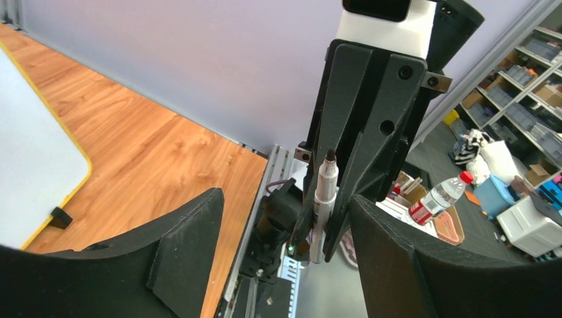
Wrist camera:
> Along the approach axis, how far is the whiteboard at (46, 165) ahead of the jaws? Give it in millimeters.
161 mm
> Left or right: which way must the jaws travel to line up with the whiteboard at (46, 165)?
left
